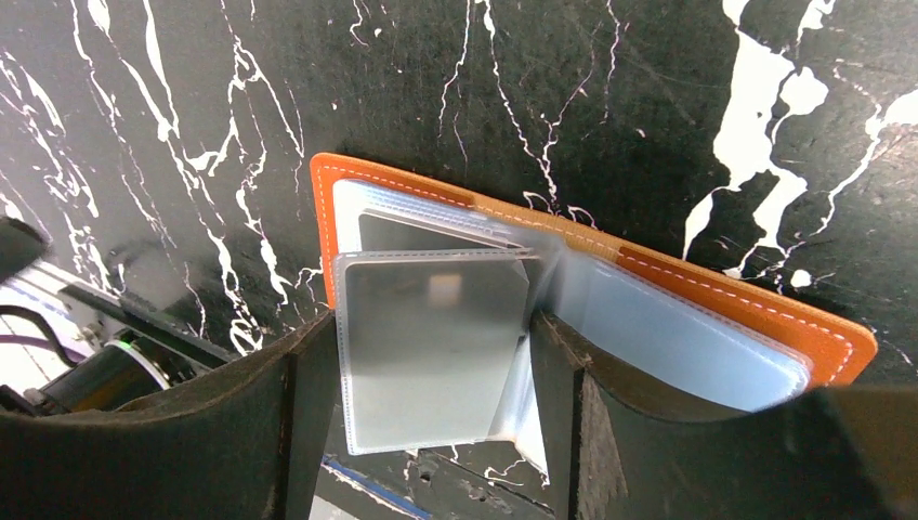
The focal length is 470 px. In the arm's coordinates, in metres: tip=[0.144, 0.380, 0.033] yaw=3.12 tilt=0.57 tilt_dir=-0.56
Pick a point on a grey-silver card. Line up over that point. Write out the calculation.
Grey-silver card: pixel (433, 368)
Going straight down, the gripper lands at: (435, 320)
Gap right in the picture ~ 0.006 m
Gap up in the picture ~ -0.009 m
Picture right, in the arm's axes = (cos(yaw), sin(yaw)) = (cos(3.12), sin(3.12)) = (-1.000, 0.022)
Picture up, in the arm's axes = (-sin(yaw), cos(yaw)) = (-0.022, -1.000)
Move = gap right * picture right + gap up * picture up = 0.006 * (-1.000, 0.022) + (-0.009) * (-0.022, -1.000) = (-0.006, 0.009) m
Goal = tip + move = (0.144, 0.380) + (-0.006, 0.009) = (0.138, 0.389) m
Distance to move = sqrt((-0.006)**2 + 0.009**2) = 0.011 m
Lined up before the move (within 0.02 m)? 0.011 < 0.02, so yes
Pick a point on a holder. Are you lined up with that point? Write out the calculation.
Holder: pixel (671, 294)
Going straight down, the gripper lands at: (435, 320)
Gap right in the picture ~ 0.064 m
Gap up in the picture ~ 0.024 m
Picture right, in the arm's axes = (cos(yaw), sin(yaw)) = (cos(3.12), sin(3.12)) = (-1.000, 0.022)
Picture up, in the arm's axes = (-sin(yaw), cos(yaw)) = (-0.022, -1.000)
Move = gap right * picture right + gap up * picture up = 0.064 * (-1.000, 0.022) + 0.024 * (-0.022, -1.000) = (-0.065, -0.023) m
Goal = tip + move = (0.144, 0.380) + (-0.065, -0.023) = (0.079, 0.357) m
Distance to move = sqrt((-0.065)**2 + (-0.023)**2) = 0.069 m
Lined up (within 0.02 m)? 0.069 >= 0.02, so no
